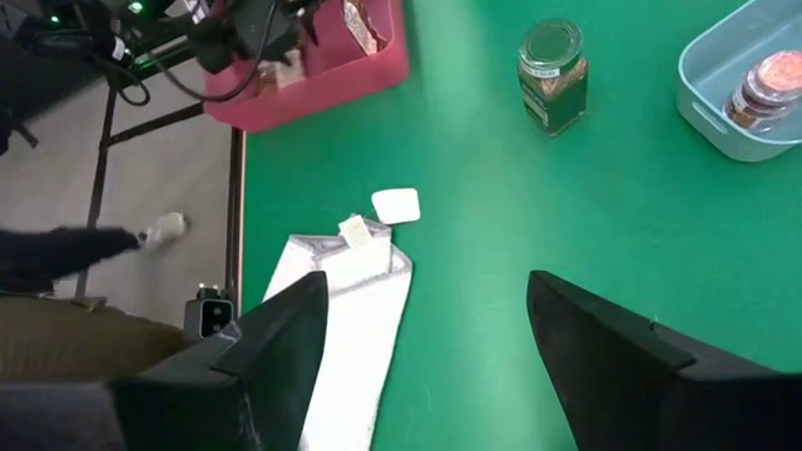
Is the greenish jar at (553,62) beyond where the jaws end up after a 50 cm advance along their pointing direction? no
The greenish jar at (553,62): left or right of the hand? right
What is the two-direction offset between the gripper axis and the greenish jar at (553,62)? right: 10.2 cm, up: 6.1 cm
